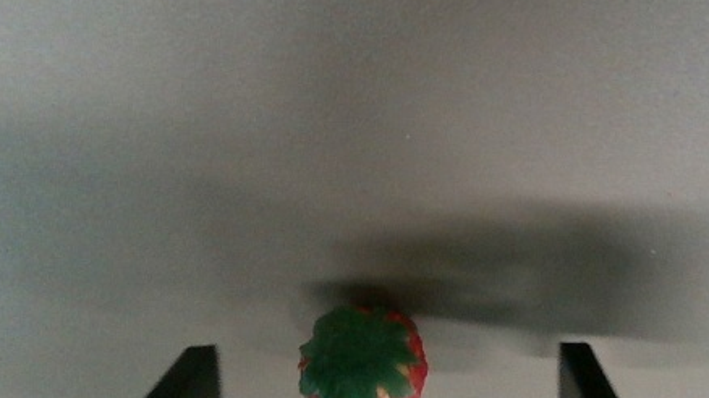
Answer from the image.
Could you tell me how far to the left or right the strawberry is from the fingers? Answer in a sentence.
I need to move sideways to line up with the strawberry, and the move is 0.5 centimeters to the left.
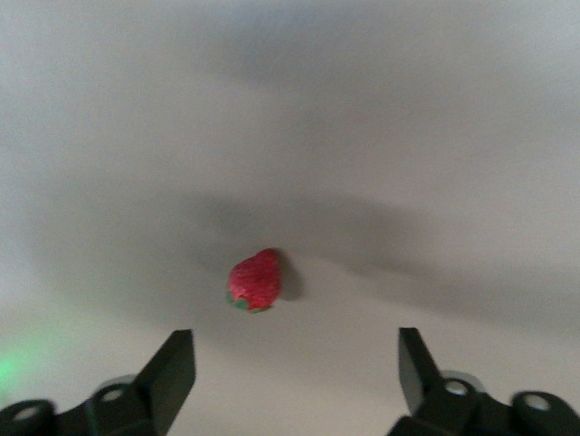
Could you tell me how far to the left or right the strawberry is from the fingers? Answer in a sentence.
I need to move sideways to line up with the strawberry, and the move is 2.8 centimeters to the left.
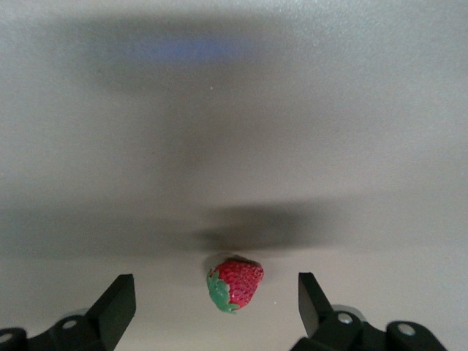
Could you tell me how far to the left or right the strawberry is from the fingers? Answer in a sentence.
I need to move sideways to line up with the strawberry, and the move is 0.9 centimeters to the right.
